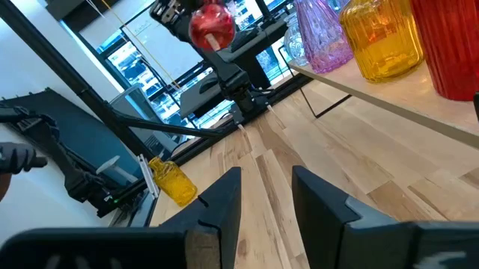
Operator: If this photo were rotated 180 degrees, which side would the tall pink-purple vase at column 328, row 51 be on, right or left?
Robot: left
Operator: Swiping the red vase at column 446, row 18 away from the gripper: right or left, from the camera's view?
Robot: right
